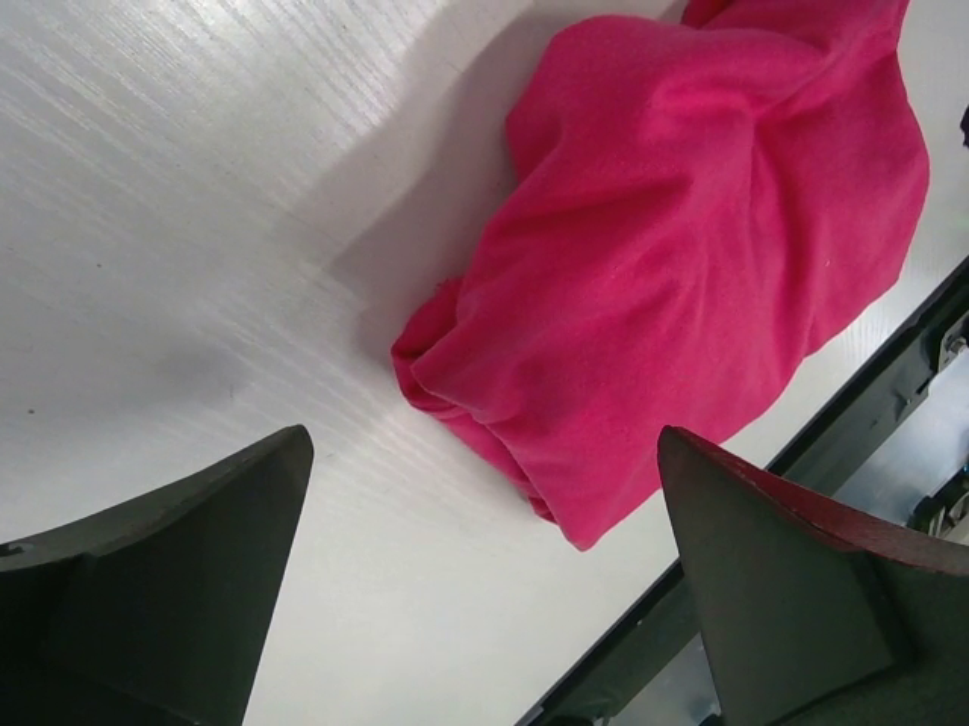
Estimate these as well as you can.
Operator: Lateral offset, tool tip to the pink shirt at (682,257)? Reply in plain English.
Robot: Relative to the jaws, the side-to-side position of the pink shirt at (682,257) is 5 cm right.
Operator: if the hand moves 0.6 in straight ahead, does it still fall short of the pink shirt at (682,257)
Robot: Yes.
